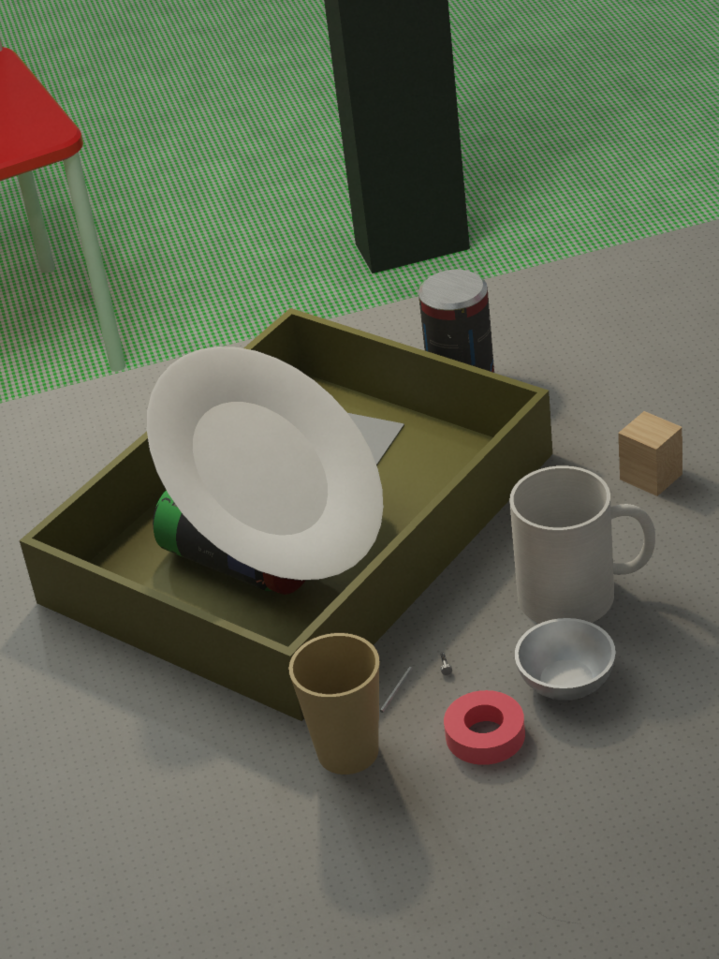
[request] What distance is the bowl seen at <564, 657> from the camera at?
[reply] 1.71 metres
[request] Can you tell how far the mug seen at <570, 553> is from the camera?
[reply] 1.70 metres
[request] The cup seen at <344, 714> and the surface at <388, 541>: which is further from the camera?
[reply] The surface at <388, 541>
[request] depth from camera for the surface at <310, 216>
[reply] 3.94 metres
